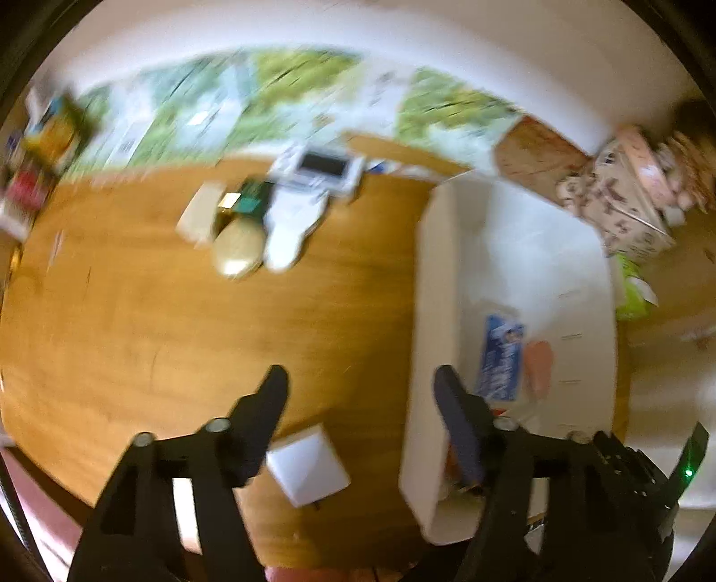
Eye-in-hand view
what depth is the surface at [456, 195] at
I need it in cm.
25.3 centimeters
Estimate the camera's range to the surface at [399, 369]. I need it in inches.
10.1 inches
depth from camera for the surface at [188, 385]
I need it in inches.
8.4 inches
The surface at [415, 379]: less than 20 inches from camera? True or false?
true
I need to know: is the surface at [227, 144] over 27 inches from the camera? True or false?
false
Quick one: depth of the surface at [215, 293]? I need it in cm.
23.9 centimeters
